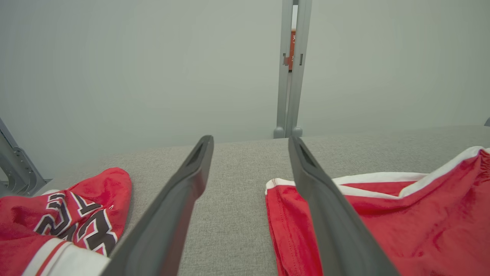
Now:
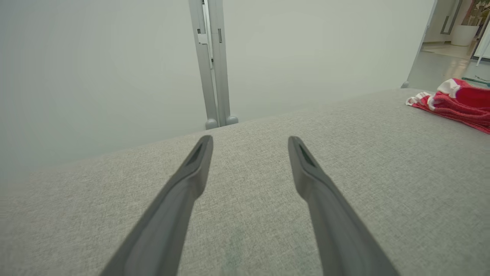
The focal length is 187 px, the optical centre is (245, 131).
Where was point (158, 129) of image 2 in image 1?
[236, 129]
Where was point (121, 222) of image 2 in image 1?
[245, 189]
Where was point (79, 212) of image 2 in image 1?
[217, 178]
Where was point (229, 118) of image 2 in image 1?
[294, 128]
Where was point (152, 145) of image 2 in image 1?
[250, 143]
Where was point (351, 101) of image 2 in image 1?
[420, 133]
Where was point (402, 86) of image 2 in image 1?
[485, 124]
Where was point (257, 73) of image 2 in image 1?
[328, 92]
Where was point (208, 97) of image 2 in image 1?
[280, 109]
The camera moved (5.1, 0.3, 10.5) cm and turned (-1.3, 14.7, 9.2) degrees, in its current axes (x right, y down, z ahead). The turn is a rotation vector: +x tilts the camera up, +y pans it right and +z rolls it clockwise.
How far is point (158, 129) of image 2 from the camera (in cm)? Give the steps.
In image 1: (236, 129)
Lens distortion: small
Without the rotation = (236, 129) rotated by (1.3, -14.7, -9.2) degrees = (186, 130)
Disparity in x = 186 − 158 = 28 px
Pixels from centre = 186 − 245 = -59 px
Depth = (focal length × move right − pixels from centre × move ahead) / disparity = (187 × 5.1 − (-59) × 10.5) / 28 = (953.7 − (-619.5)) / 28 = 1573.2 / 28 = 56.2 cm
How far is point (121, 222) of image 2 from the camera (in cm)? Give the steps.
In image 1: (245, 189)
Lens distortion: small
Without the rotation = (245, 189) rotated by (1.3, -14.7, -9.2) degrees = (206, 189)
Disparity in x = 206 − 121 = 85 px
Pixels from centre = 206 − 245 = -39 px
Depth = (focal length × move right − pixels from centre × move ahead) / disparity = (187 × 5.1 − (-39) × 10.5) / 85 = (953.7 − (-409.5)) / 85 = 1363.2 / 85 = 16.0 cm
